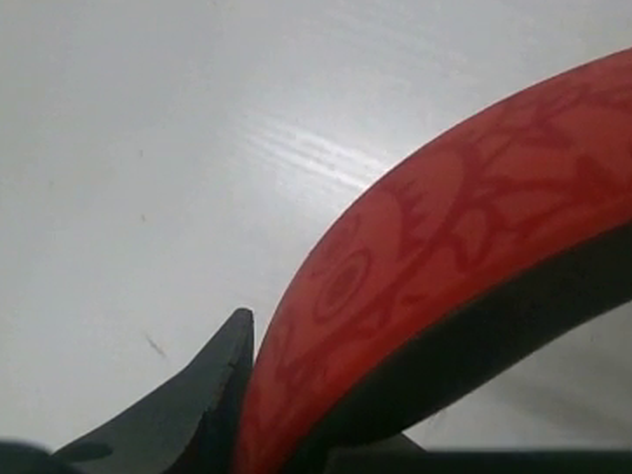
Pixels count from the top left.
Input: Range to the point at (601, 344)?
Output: 251 millimetres
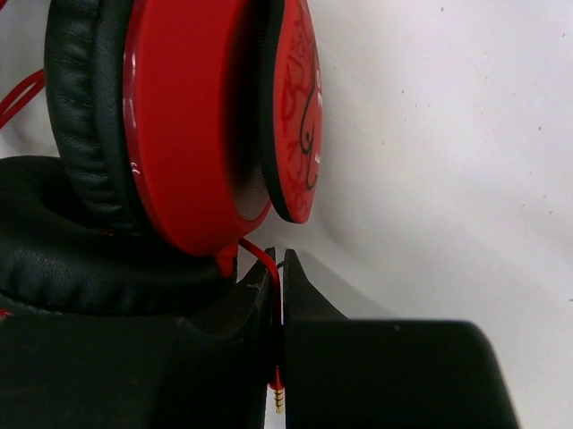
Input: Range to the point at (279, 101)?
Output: 94 millimetres
